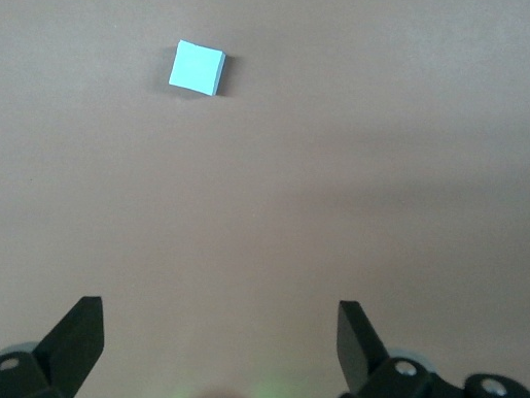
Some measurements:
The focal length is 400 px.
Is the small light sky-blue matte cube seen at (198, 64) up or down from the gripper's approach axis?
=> Up.
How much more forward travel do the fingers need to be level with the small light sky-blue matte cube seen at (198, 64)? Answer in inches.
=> 15.1 inches.
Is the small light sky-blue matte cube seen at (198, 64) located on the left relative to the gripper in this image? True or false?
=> True.
